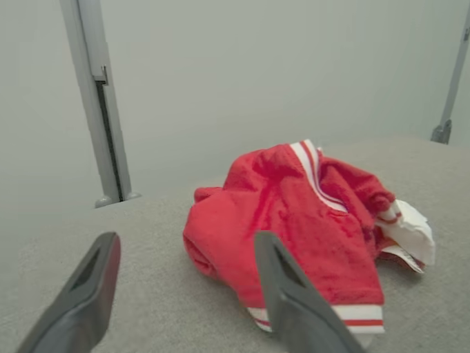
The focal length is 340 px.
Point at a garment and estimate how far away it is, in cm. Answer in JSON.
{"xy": [297, 194], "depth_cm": 23.1}
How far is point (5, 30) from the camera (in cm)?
54.0
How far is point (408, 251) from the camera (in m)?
0.249
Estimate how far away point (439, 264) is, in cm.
27.2
